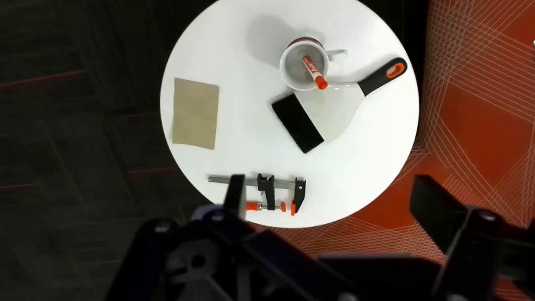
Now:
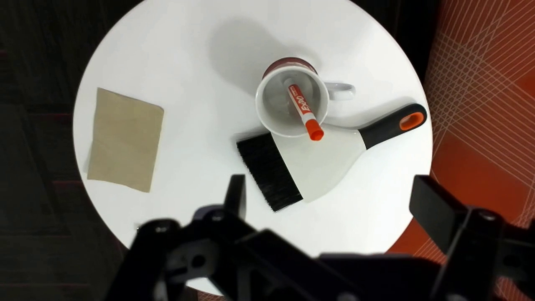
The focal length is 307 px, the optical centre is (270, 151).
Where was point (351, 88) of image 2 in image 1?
[344, 51]
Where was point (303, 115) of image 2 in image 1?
[313, 74]
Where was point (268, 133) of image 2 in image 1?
[292, 93]
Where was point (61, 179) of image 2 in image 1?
[135, 169]
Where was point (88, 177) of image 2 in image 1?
[173, 142]
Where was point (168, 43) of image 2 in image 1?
[218, 40]
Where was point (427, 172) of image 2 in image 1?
[418, 110]
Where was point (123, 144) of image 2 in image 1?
[194, 115]
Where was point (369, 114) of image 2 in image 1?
[364, 70]
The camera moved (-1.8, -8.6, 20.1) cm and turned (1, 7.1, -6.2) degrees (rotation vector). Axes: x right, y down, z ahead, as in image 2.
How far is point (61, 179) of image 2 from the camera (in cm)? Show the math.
Same point in image 1: (135, 169)
Lens distortion: small
With the camera's turn undone = (135, 169) rotated by (-1, -7.1, 6.2) degrees = (85, 158)
Shift in x = 85 − 61 = 24 px
Pixels from centre = 85 − 270 = -185 px
Depth = (focal length × move right − pixels from centre × move ahead) / shift = (307 × (-1.8) − (-185) × 20.1) / 24 = (-552.6 − (-3718.5)) / 24 = 3165.9 / 24 = 131.9 cm
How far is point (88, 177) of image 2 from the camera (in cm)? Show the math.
Same point in image 1: (173, 142)
Lens distortion: small
With the camera's turn undone = (173, 142) rotated by (-1, -7.1, 6.2) degrees = (131, 134)
Shift in x = 131 − 88 = 43 px
Pixels from centre = 131 − 270 = -139 px
Depth = (focal length × move right − pixels from centre × move ahead) / shift = (307 × (-1.8) − (-139) × 20.1) / 43 = (-552.6 − (-2793.9)) / 43 = 2241.3 / 43 = 52.1 cm
